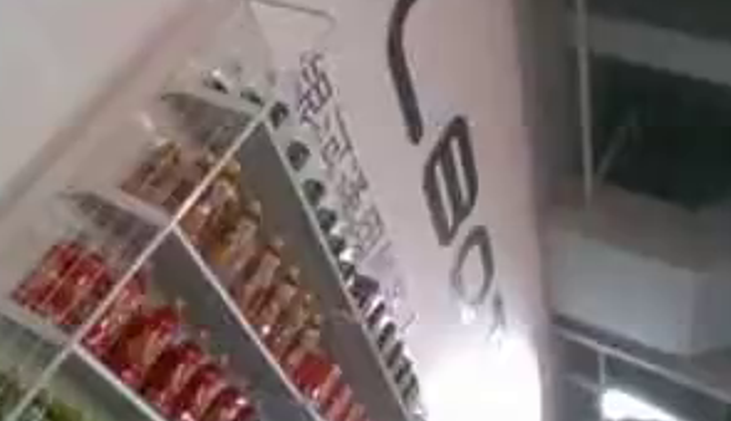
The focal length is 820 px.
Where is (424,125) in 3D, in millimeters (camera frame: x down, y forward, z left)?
(-337, 3279, -240)

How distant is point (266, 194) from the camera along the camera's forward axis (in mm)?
2084

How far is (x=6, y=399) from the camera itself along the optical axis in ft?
5.571

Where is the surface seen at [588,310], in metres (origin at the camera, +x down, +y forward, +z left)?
(0.677, 5.443, -1.505)

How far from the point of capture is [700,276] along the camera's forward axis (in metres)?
4.401

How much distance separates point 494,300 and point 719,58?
5.949 ft

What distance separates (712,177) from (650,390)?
2.328m

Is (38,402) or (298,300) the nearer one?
(38,402)

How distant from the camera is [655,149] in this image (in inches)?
194.58

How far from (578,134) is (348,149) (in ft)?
7.408

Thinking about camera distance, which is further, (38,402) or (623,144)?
(623,144)

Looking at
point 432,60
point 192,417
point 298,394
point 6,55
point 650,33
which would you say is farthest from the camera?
point 650,33

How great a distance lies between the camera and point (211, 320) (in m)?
2.139

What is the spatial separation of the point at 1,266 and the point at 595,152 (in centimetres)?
363.2

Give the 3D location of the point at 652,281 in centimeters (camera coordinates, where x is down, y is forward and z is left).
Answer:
(41.3, 470.0, -168.0)

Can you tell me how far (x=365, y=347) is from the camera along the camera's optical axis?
277.7cm

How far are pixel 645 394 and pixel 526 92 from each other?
11.690 ft

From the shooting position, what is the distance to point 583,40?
3.962m

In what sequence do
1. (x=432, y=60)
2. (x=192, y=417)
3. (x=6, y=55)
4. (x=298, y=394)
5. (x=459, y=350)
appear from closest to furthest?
(x=6, y=55) → (x=192, y=417) → (x=298, y=394) → (x=432, y=60) → (x=459, y=350)

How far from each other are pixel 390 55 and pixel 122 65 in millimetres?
1172

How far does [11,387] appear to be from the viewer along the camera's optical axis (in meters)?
1.712

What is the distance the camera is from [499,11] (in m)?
3.488

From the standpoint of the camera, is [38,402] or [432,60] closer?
[38,402]
